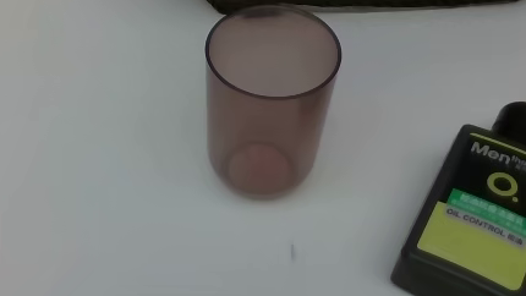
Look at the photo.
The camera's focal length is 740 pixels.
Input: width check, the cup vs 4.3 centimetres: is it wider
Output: yes
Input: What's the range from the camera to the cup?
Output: The distance from the camera to the cup comes out to 36.7 centimetres.
